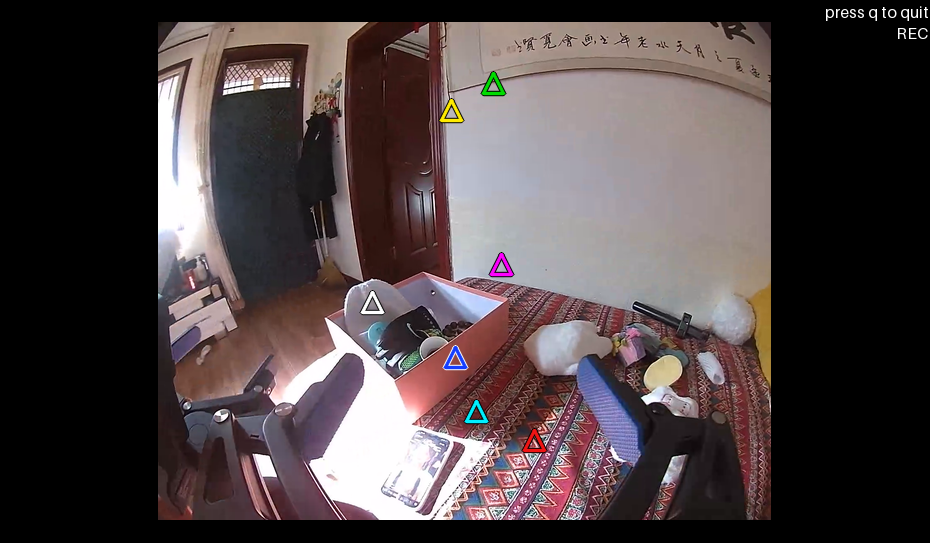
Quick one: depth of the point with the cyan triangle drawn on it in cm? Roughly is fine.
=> 40 centimeters
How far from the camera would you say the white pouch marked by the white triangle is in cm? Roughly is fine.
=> 54 centimeters
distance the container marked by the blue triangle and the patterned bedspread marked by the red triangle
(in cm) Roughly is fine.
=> 20 centimeters
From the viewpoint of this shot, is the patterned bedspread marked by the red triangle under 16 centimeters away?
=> no
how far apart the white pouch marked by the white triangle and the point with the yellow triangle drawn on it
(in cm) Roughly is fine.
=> 83 centimeters
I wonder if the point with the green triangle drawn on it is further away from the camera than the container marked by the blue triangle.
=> yes
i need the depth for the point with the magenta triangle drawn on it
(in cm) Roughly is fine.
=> 101 centimeters
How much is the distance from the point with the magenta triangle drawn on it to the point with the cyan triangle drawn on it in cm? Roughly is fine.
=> 67 centimeters
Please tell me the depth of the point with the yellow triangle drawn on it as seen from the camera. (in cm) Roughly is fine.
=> 90 centimeters
